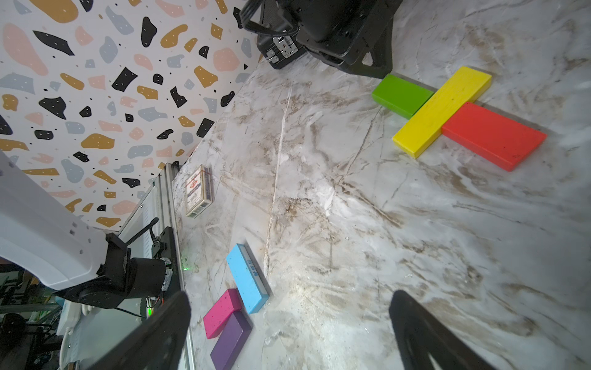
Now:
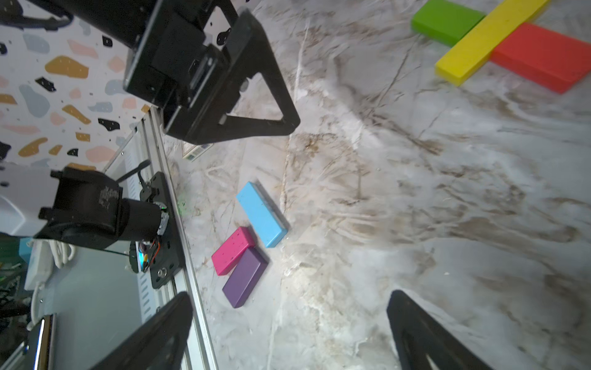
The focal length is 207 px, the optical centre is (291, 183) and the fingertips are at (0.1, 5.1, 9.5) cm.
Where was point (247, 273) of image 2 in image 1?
[232, 339]
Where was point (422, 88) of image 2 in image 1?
[384, 159]
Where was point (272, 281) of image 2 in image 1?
[254, 349]
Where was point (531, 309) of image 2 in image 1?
out of view
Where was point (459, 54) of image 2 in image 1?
[413, 128]
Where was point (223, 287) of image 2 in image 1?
[211, 352]
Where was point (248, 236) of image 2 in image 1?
[235, 299]
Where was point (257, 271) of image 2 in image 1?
[240, 338]
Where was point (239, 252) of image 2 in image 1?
[225, 316]
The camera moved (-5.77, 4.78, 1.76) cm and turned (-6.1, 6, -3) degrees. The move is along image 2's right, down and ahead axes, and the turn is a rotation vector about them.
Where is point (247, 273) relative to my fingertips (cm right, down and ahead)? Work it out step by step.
Match in image 1: (232, 339)
Lens distortion: small
Corrected for the turn = (232, 339) rotated by (6.1, -6, 3) degrees = (205, 308)
Parallax in x = 205 - 247 = -42 px
Pixels from centre = 205 - 291 = -86 px
Depth = (focal length × move right - pixels from centre × move ahead) / parallax = (207 × (-5.77) - (-86) × 1.76) / (-42) = (-1194.39 - (-151.36)) / (-42) = -1043.03 / (-42) = 24.8 cm
Right of the camera ≈ -5.2 cm
Down from the camera ≈ 10.0 cm
Offset = (right, down, depth) - fingertips = (-5.2, 10.0, 24.8) - (0.1, 5.1, 9.5) = (-5.3, 4.9, 15.3) cm
If I closed now, would that point be between the fingertips? no
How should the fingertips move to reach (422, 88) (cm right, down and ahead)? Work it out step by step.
Match in image 1: (384, 159)
Lens distortion: small
Corrected for the turn = (384, 159) rotated by (6.1, -6, 3) degrees = (362, 142)
Parallax in x = 362 - 422 = -60 px
Pixels from centre = 362 - 291 = 71 px
Depth = (focal length × move right - pixels from centre × move ahead) / parallax = (207 × (-5.77) - 71 × 1.76) / (-60) = (-1194.39 - 124.96) / (-60) = -1319.35 / (-60) = 22.0 cm
Right of the camera ≈ 14.0 cm
Down from the camera ≈ -9.4 cm
Offset = (right, down, depth) - fingertips = (14.0, -9.4, 22.0) - (0.1, 5.1, 9.5) = (13.9, -14.5, 12.5) cm
If I closed now, would that point be between the fingertips? no
